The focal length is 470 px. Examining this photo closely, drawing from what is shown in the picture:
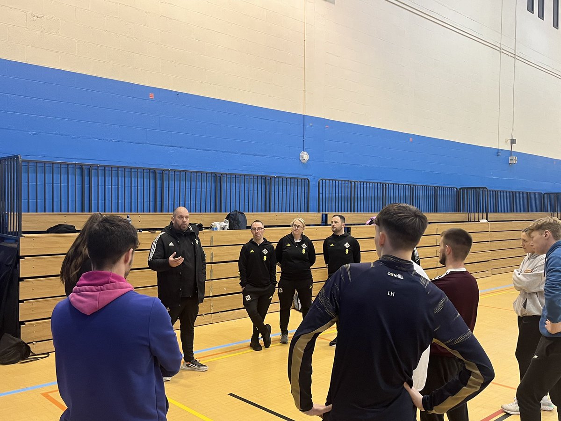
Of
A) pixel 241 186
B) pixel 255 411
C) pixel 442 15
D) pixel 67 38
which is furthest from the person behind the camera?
pixel 442 15

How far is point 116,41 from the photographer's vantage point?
26.6 feet

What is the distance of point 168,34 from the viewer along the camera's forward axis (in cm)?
874

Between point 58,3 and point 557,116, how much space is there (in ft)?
65.6

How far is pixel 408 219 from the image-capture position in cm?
202

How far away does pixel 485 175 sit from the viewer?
16.7 m

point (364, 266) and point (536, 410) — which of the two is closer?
point (364, 266)

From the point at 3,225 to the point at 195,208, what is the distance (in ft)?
11.0

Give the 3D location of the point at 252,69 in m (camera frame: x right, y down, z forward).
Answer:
(-0.60, -2.99, 10.04)

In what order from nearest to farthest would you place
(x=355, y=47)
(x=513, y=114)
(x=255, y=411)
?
(x=255, y=411), (x=355, y=47), (x=513, y=114)

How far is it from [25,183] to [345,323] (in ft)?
22.1

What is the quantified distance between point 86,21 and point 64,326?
7296mm

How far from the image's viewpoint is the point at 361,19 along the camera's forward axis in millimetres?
12109

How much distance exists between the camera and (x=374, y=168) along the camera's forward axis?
1277 centimetres

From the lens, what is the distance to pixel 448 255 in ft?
10.3

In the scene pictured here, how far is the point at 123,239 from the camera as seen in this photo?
1.87 meters

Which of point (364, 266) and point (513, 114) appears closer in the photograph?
point (364, 266)

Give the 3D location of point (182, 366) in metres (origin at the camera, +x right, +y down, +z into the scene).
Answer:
(-1.19, 1.89, 5.73)

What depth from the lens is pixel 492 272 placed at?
14.2m

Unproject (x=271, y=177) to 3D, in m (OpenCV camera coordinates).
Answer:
(-0.20, -0.72, 10.33)

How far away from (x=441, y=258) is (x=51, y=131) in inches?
258

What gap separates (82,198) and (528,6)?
57.7 ft

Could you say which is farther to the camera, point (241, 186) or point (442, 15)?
point (442, 15)
